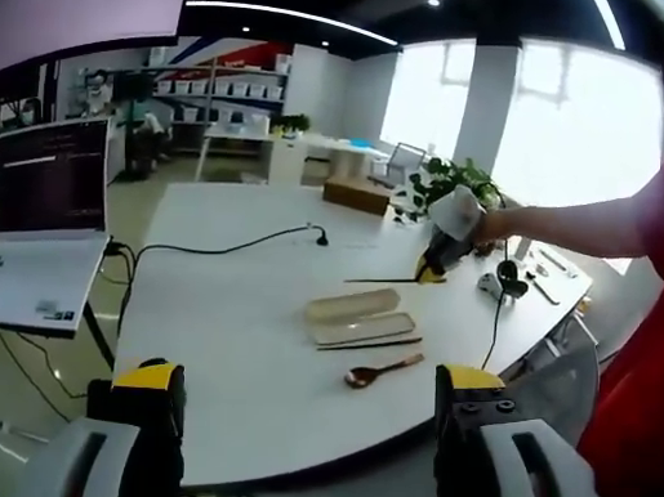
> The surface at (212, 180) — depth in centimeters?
351
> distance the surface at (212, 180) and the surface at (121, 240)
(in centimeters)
181
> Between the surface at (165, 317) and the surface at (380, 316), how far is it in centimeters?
46
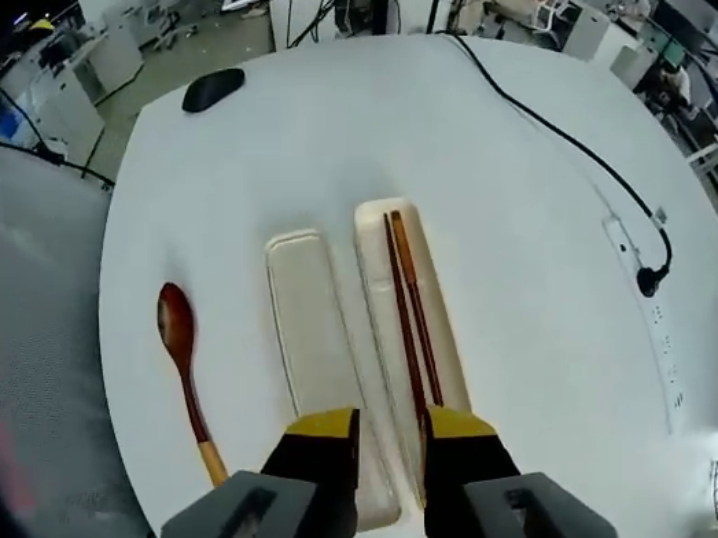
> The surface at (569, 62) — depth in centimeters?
43
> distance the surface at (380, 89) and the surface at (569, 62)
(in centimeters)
56
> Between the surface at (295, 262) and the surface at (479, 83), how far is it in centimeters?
37
